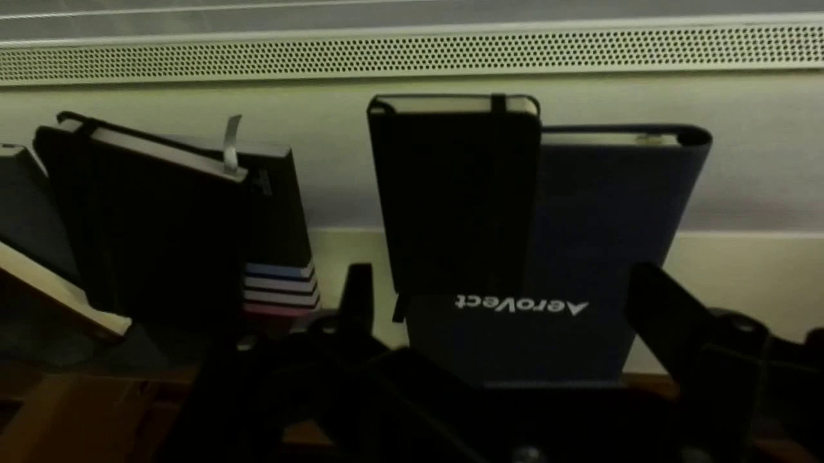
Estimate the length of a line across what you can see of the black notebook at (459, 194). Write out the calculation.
Real size ≈ 6.6 cm
Endpoints: (379, 195), (532, 194)
Size in pixels = √((532 − 379)² + (195 − 194)²) = 153 px
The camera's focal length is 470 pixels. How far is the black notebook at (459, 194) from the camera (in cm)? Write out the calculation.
Distance = focal length × real size ÷ size in pixels = 470 × 6.6 ÷ 153 = 20.3 cm
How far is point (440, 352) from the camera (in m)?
0.318
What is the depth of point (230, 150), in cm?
22.1
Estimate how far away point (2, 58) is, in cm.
41.8
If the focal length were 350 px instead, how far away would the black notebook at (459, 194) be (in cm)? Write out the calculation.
Distance = focal length × real size ÷ size in pixels = 350 × 6.6 ÷ 153 = 15.1 cm
